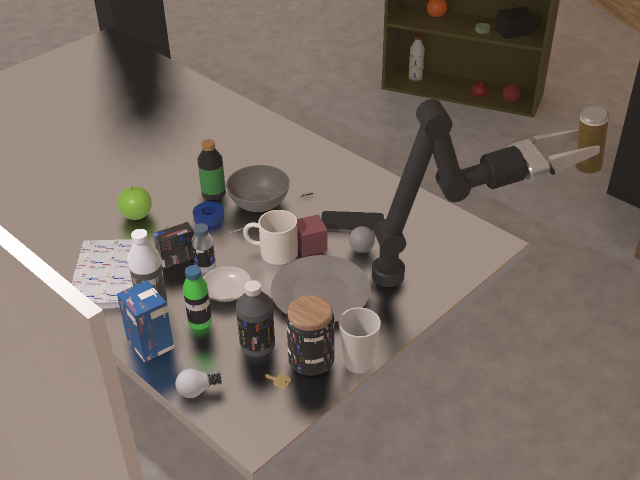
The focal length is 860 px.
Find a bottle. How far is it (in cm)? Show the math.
Position in the image: (255, 321)
Edges: (237, 319), (273, 317)
Size in the image = sqrt((273 - 237)^2 + (319 - 317)^2) = 36 px
Actual size ≈ 6.8 cm
Distance from the camera = focal length * actual size / size in the image = 860 * 6.8 / 36 = 162.4 cm
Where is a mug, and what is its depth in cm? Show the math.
Position in the image: (276, 243)
Edges: (270, 211), (270, 263)
Size in the image = 263 - 211 = 52 px
Actual size ≈ 11.3 cm
Distance from the camera = focal length * actual size / size in the image = 860 * 11.3 / 52 = 186.9 cm
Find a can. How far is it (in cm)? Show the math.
Position in the image: (592, 137)
Edges: (587, 173), (595, 106)
Size in the image = sqrt((595 - 587)^2 + (173 - 106)^2) = 67 px
Actual size ≈ 13.9 cm
Distance from the camera = focal length * actual size / size in the image = 860 * 13.9 / 67 = 178.4 cm
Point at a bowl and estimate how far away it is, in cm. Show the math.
Position in the image: (258, 187)
Edges: (227, 188), (288, 188)
Size in the image = 288 - 227 = 61 px
Actual size ≈ 14.2 cm
Distance from the camera = focal length * actual size / size in the image = 860 * 14.2 / 61 = 200.2 cm
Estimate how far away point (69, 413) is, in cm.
122.7
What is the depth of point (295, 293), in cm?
176.7
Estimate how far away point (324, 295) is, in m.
1.761
